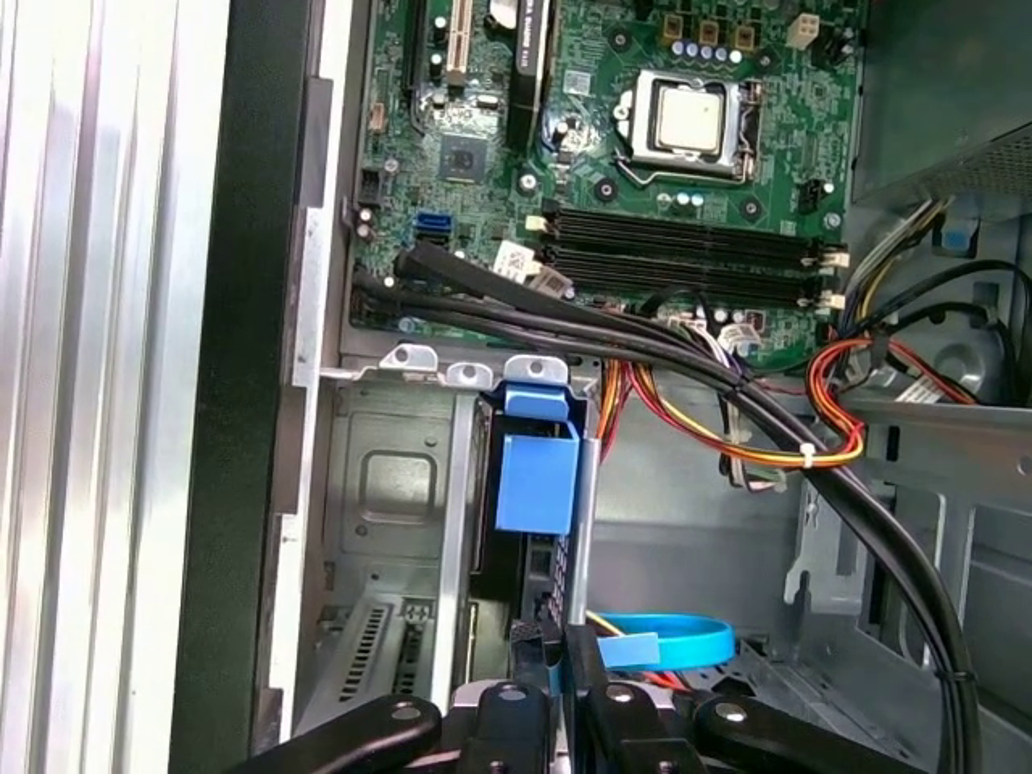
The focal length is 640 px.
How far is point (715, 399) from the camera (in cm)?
33.6
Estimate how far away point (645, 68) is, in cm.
31.3
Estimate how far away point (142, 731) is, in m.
0.32
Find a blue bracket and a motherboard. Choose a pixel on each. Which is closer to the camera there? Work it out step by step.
Blue bracket: at (539, 466), depth ≈ 17.3 cm
Motherboard: at (607, 152), depth ≈ 31.3 cm
Compare the depths: 17.3 < 31.3
Closer: blue bracket
